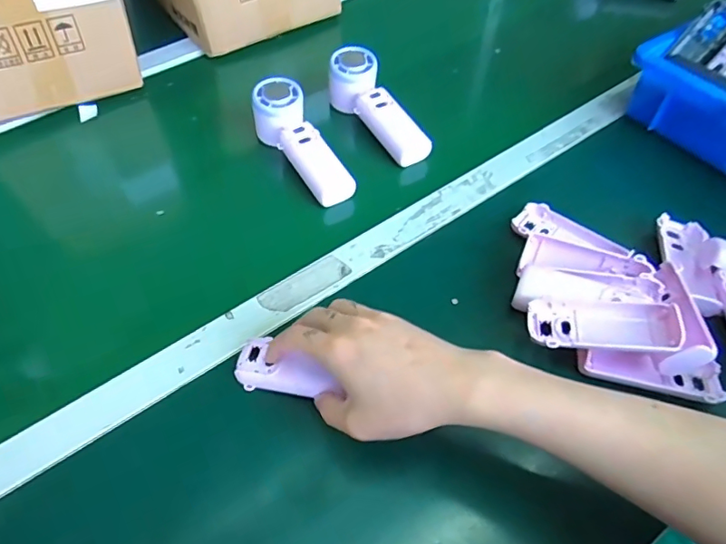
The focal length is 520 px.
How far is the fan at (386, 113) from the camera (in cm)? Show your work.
Endpoints: (335, 51), (410, 166)
Actual size: about 15.7 cm
Apparent size = sqrt((410 - 335)^2 + (166 - 51)^2) = 137 px
Depth = focal length * actual size / apparent size = 520 * 15.7 / 137 = 59.6 cm
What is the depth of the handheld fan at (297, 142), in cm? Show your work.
Endpoints: (261, 81), (333, 206)
Actual size: about 15.6 cm
Apparent size = sqrt((333 - 261)^2 + (206 - 81)^2) = 144 px
Depth = focal length * actual size / apparent size = 520 * 15.6 / 144 = 56.3 cm
